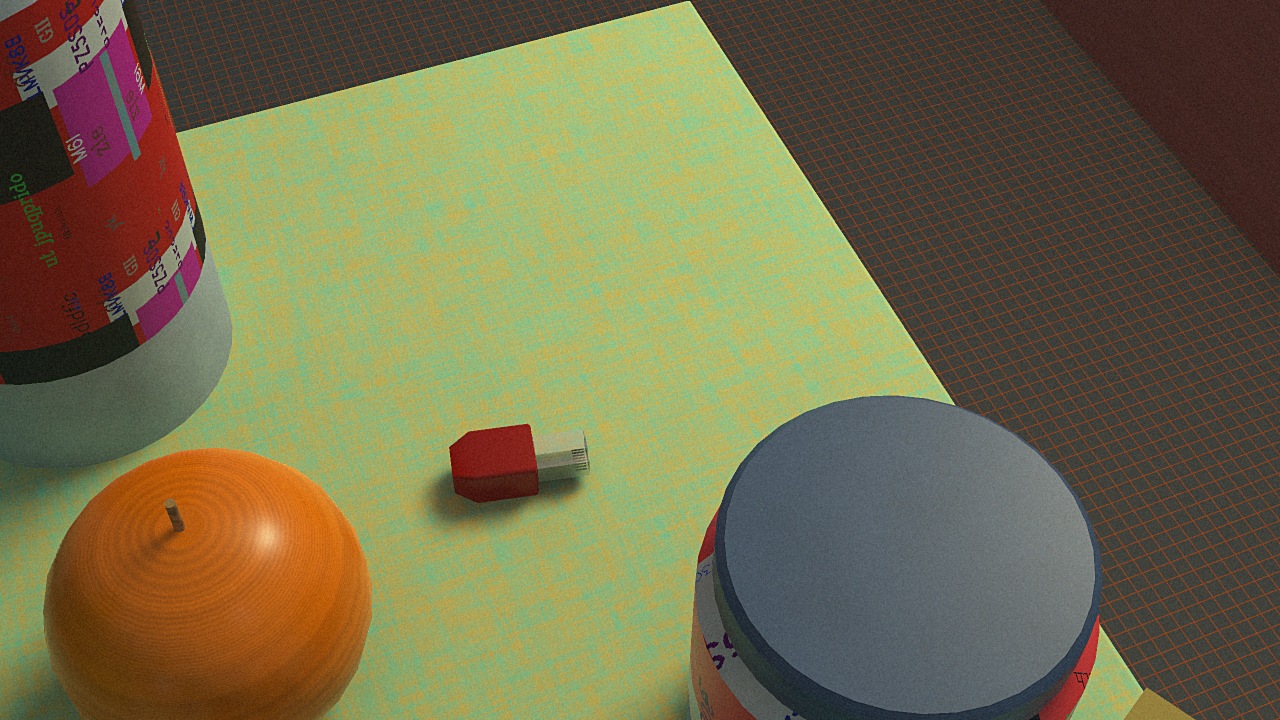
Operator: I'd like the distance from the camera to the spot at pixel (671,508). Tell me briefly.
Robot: The distance between the lens and the spot at pixel (671,508) is 45.2cm.
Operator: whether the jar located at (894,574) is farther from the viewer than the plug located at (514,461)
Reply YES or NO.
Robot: NO
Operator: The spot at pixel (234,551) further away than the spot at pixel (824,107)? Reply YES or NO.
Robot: NO
